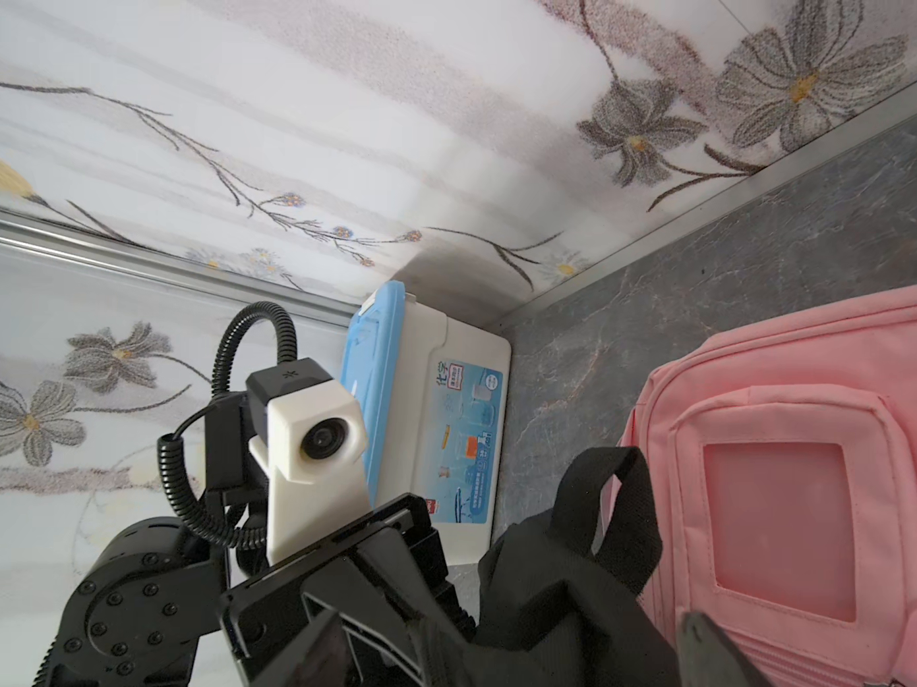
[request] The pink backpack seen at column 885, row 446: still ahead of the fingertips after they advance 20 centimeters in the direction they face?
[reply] no
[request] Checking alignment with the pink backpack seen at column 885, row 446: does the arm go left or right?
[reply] right
